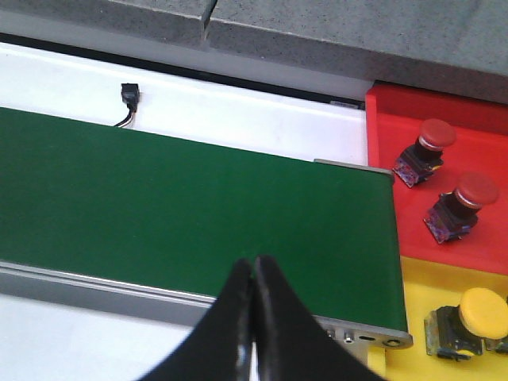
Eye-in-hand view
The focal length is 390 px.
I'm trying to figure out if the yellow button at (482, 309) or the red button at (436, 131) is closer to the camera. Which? The yellow button.
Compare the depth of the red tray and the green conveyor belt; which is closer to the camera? The green conveyor belt.
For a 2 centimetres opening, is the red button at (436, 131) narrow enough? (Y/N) N.
